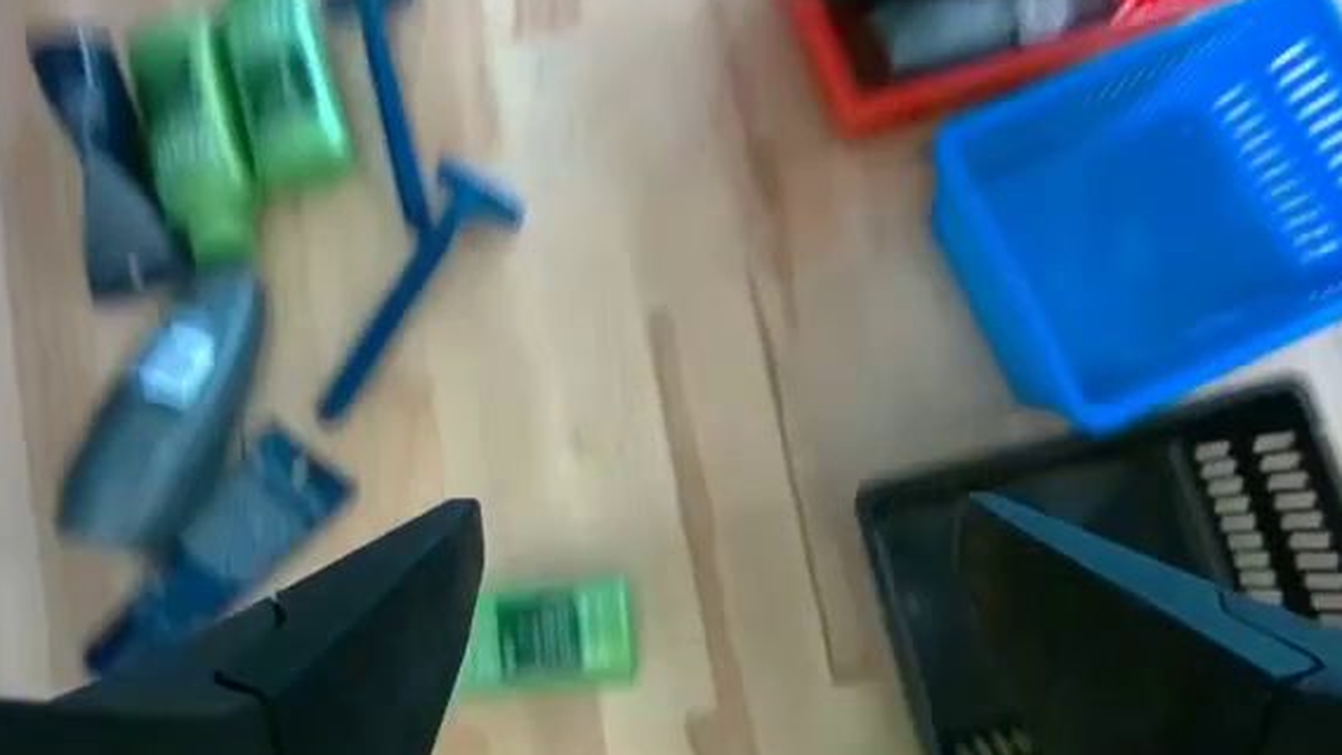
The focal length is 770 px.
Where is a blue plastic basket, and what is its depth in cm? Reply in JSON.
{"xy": [1178, 199], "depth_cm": 31.0}
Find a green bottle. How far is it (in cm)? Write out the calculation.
Position in the image: (272, 24)
Endpoints: (239, 95), (329, 73)
Apparent span = √((329 - 239)² + (95 - 73)²) = 93 px
True span ≈ 3.5 cm
Distance from the camera = focal length × true span / apparent span = 770 × 3.5 / 93 = 29.0 cm
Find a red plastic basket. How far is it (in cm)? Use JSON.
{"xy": [869, 107], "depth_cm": 26.7}
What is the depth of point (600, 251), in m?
0.314
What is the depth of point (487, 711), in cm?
28.9
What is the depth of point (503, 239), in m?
0.315
